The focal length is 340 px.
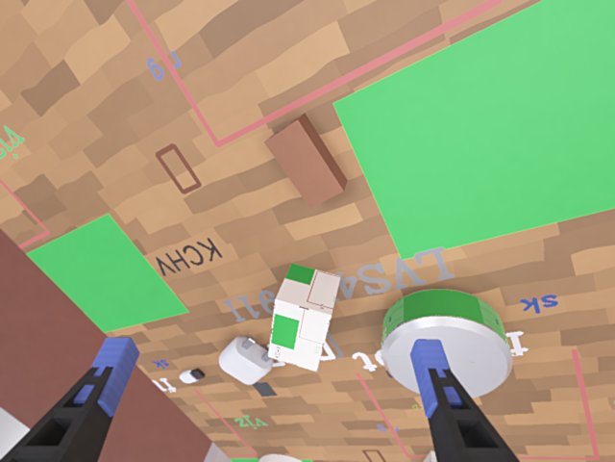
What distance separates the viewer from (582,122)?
0.549 feet

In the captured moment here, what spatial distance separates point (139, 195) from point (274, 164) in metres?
0.12

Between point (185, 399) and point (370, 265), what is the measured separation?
32.5cm

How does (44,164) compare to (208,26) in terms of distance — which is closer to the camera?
(208,26)

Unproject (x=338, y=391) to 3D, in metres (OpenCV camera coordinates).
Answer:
(0.031, 0.160, 0.335)

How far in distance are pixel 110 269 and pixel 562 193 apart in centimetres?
35.9

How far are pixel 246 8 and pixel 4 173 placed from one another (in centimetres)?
25.9

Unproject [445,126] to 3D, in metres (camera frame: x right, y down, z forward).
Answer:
(0.075, -0.057, 0.183)

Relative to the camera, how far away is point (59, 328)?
2276 mm

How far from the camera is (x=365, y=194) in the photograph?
216 mm

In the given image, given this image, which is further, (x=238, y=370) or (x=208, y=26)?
(x=238, y=370)

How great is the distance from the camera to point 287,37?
178 mm

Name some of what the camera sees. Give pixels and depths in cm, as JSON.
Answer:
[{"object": "can", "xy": [458, 334], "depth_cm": 21.3}, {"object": "plug", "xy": [246, 360], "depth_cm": 30.5}, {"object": "box", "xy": [303, 316], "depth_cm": 22.8}, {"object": "block", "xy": [307, 161], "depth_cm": 19.6}]

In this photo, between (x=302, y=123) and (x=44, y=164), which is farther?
(x=44, y=164)

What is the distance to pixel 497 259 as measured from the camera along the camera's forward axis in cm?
21.8

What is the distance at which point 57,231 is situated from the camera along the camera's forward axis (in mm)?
308

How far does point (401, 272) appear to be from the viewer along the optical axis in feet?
0.79

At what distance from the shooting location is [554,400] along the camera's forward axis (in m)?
0.27
